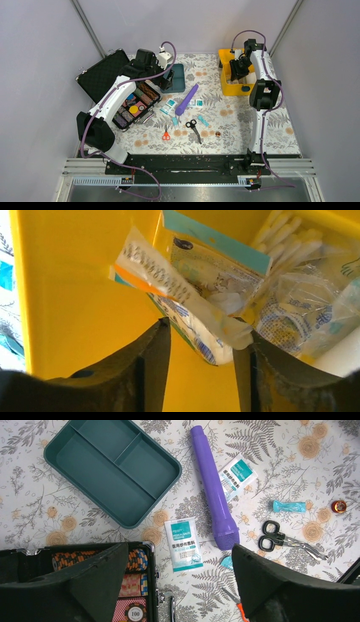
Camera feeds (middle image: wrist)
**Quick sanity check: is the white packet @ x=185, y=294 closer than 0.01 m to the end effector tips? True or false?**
false

